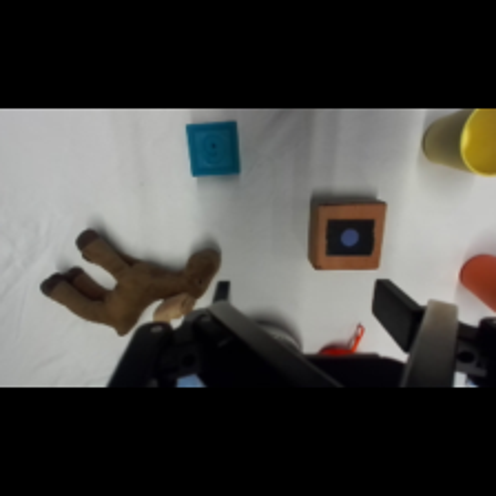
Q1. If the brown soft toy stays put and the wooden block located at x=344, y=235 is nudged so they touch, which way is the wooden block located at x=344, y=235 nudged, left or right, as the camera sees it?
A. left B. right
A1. A. left

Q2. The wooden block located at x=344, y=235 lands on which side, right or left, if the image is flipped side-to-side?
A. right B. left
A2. B. left

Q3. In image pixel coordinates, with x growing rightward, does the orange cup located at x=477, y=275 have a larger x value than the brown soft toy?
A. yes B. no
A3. A. yes

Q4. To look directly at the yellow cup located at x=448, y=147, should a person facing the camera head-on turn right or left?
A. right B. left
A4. B. left

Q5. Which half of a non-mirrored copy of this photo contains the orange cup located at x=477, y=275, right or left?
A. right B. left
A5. A. right

